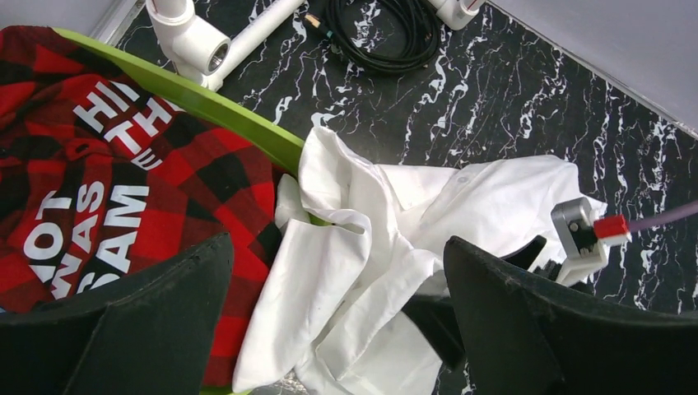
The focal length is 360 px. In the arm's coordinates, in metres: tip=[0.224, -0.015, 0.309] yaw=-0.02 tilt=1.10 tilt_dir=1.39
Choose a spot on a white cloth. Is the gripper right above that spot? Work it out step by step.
White cloth: at (340, 273)
Going straight down, the gripper lands at: (280, 258)
Gap right in the image ~ 0.042 m
Gap up in the image ~ -0.013 m
Image right, in the arm's axes = (cos(yaw), sin(yaw)) = (cos(-0.02), sin(-0.02)) = (1.000, -0.020)
Image up, in the arm's axes = (-sin(yaw), cos(yaw)) = (0.020, 1.000)
Move = gap right * image right + gap up * image up = 0.042 * (1.000, -0.020) + (-0.013) * (0.020, 1.000) = (0.042, -0.014) m
Goal = tip + move = (0.224, -0.015) + (0.042, -0.014) = (0.266, -0.029) m
Length of the move = sqrt(0.042**2 + (-0.014)**2) = 0.044 m
Lined up (within 0.02 m)? 0.044 >= 0.02, so no
